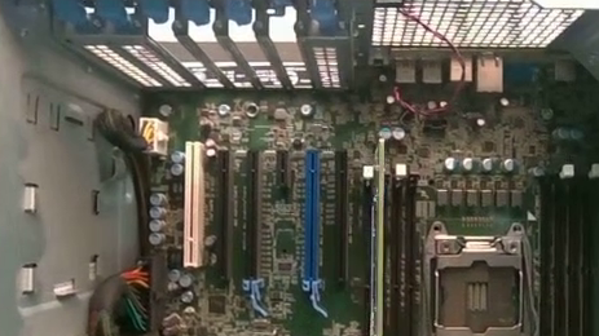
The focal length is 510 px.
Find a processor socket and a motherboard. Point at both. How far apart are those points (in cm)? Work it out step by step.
Processor socket: at (478, 275), depth: about 35.6 cm
Motherboard: at (371, 202), depth: about 35.7 cm
Offset in the image plane: about 9.0 cm
Depth offset = 35.7 - 35.6 = 0.1 cm
Total distance = sqrt(offset in the image plane^2 + depth offset^2) = sqrt(9.0^2 + 0.1^2) = 9.0 cm
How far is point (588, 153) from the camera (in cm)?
36.0
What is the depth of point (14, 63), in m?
0.23
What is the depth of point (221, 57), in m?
0.29
